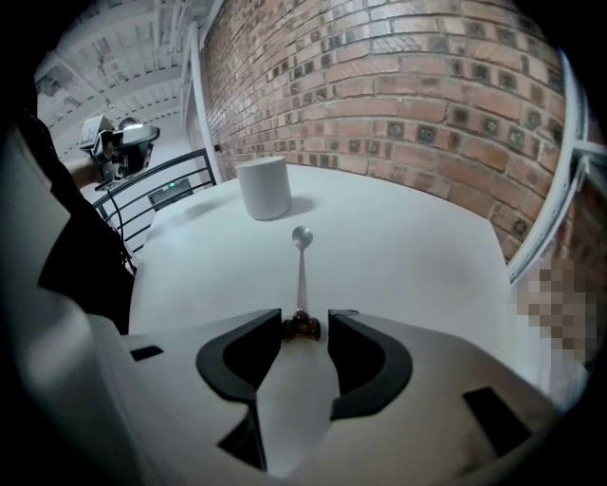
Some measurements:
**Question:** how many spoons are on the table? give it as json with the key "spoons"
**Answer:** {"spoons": 1}

**Question:** Does pixel <191, 233> appear closer to the camera than pixel <271, 312> in this picture? Answer in JSON.
**Answer:** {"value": false}

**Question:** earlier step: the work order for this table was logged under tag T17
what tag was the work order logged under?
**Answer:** the work order was logged under tag T17.

**Question:** What depth does the camera see pixel <358, 140> at in cm? A rough figure will do. Answer in JSON.
**Answer:** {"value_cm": 38}

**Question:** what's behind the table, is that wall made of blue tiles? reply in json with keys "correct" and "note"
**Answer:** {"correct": false, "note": "the wall is reddish brick, not blue tiles"}

**Question:** Give me the depth of the spoon at pixel <302, 271>. In cm, please. A rough figure will do. Answer in JSON.
**Answer:** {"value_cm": 15}

**Question:** In this picture, how far from the camera is the cup at pixel <264, 188> in cm? A rough figure will do. Answer in JSON.
**Answer:** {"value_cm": 20}

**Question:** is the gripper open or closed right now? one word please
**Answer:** open

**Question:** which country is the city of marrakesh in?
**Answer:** morocco

